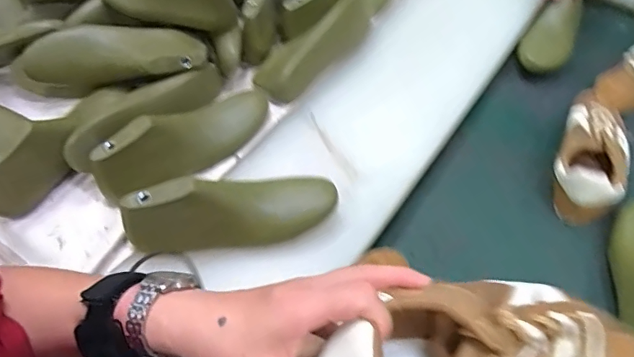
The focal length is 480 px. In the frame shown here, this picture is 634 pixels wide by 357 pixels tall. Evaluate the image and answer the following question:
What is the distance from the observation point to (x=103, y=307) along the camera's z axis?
0.292 meters

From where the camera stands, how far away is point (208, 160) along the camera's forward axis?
70.4 cm

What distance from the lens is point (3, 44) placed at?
738mm

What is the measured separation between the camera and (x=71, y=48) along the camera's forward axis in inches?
29.23

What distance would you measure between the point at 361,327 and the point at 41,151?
0.537m

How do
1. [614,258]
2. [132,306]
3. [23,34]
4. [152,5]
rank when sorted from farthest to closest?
[152,5] → [23,34] → [614,258] → [132,306]

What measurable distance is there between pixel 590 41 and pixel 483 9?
9.18 inches

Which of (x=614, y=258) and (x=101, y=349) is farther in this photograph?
(x=614, y=258)

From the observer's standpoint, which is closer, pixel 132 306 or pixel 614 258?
pixel 132 306

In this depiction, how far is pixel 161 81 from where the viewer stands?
73.1 cm

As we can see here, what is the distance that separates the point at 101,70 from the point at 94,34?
0.179 ft

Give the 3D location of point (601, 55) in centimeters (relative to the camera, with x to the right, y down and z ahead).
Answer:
(52.5, -22.6, 89.0)

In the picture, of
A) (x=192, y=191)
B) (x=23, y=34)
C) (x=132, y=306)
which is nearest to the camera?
(x=132, y=306)

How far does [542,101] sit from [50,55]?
83.2cm

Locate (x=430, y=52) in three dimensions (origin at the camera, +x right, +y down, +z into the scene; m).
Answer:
(0.209, -0.231, 0.887)

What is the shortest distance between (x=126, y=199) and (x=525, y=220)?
56.8 centimetres

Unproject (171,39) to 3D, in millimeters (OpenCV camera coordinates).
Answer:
(-236, -224, 780)

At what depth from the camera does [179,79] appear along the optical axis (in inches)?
28.93

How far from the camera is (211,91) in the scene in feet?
2.507

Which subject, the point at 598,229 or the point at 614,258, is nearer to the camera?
the point at 614,258

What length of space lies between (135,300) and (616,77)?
884 millimetres

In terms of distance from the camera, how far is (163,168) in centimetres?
68.4

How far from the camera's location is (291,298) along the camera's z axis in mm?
272
